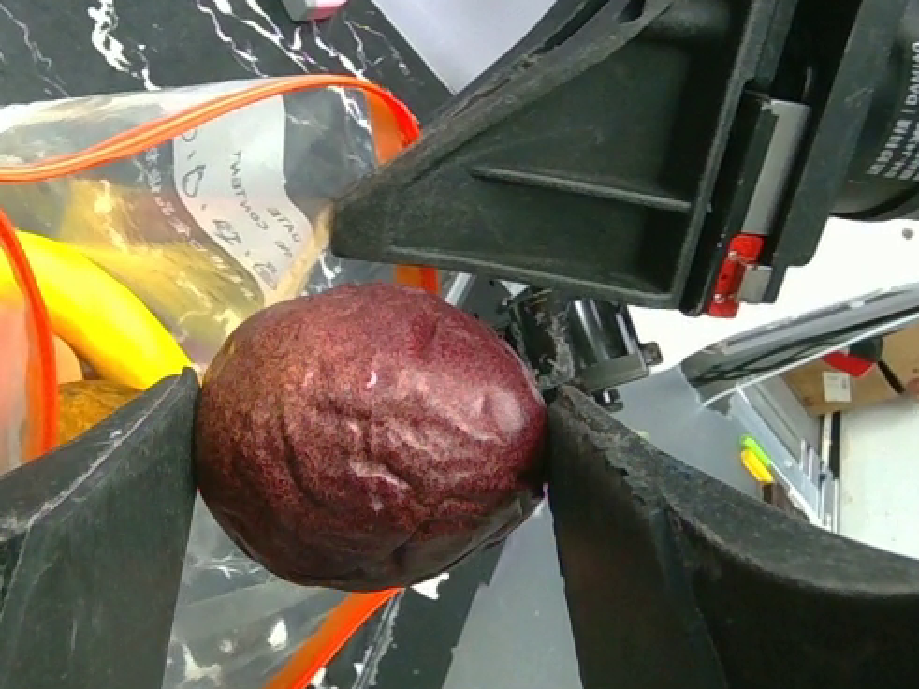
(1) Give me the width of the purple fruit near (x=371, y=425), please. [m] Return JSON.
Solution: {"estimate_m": 0.057}
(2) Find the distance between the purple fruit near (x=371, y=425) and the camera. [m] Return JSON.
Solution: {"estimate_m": 0.121}
